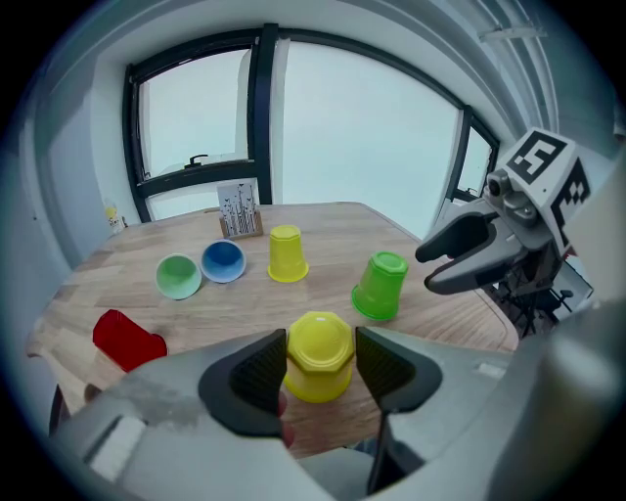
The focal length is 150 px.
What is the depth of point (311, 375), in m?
0.091
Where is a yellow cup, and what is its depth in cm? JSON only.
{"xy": [288, 265], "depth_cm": 23.0}
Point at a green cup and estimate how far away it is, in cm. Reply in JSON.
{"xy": [377, 293], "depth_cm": 17.3}
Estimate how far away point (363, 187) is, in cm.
100.6
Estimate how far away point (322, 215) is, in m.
0.513
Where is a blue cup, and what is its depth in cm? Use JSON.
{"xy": [222, 263], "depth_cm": 23.6}
